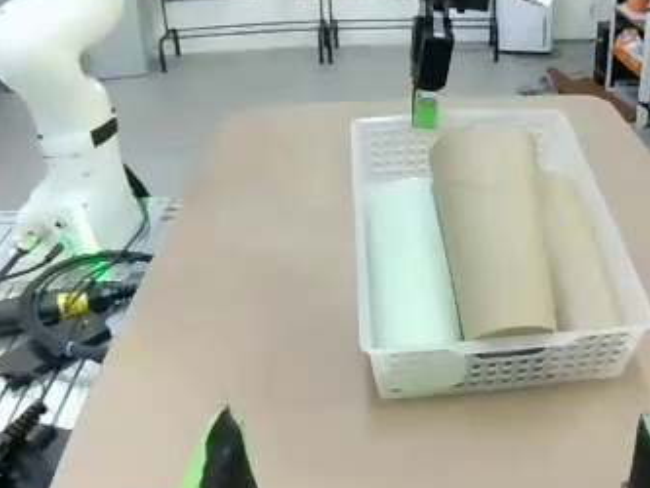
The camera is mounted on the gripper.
At what distance from the camera does the point at x=86, y=436 appear? No need to be exact. Spell it out.
twenty-one inches

At what distance from the camera does the point at x=53, y=432 appear? No need to be exact. Spell it out.
twenty-seven inches

At what distance from the camera does the point at x=2, y=366 appear? No need to be exact. Spell it out.
thirty-two inches

At what distance from the camera does the point at x=106, y=449 appear? No need to be exact. Spell it out.
twenty inches

At what distance from the camera does the point at x=649, y=81 appear? No need to be exact. Spell it out.
one hundred twelve inches

At what distance from the camera does the point at x=162, y=471 appear? No need to be exact. Spell it out.
nineteen inches

The point at x=162, y=471 to the point at x=86, y=436, how far? No need to be exact. Spell it out.
three inches

